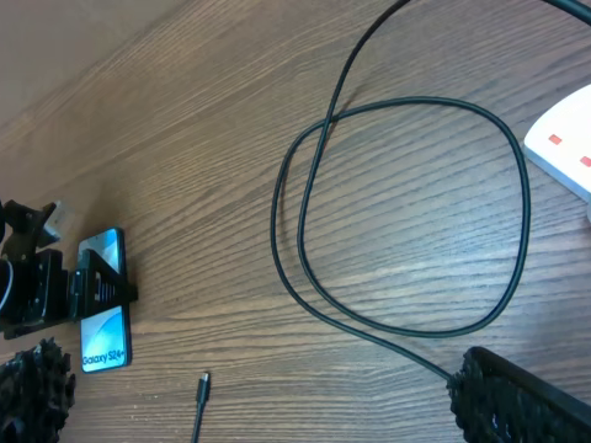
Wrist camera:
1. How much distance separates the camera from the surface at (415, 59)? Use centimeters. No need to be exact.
The surface at (415, 59) sits 34 cm from the camera.
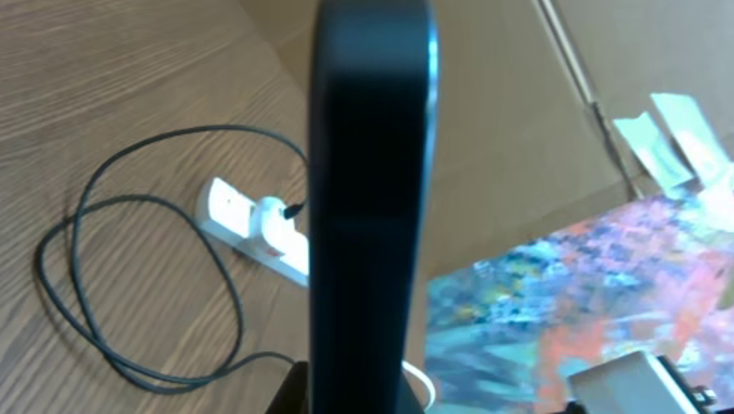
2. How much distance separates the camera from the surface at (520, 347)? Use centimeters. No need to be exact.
The surface at (520, 347) sits 119 cm from the camera.
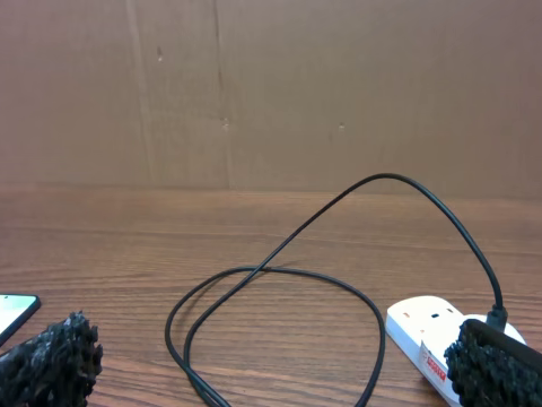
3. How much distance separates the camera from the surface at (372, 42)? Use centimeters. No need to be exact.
The surface at (372, 42) sits 53 cm from the camera.
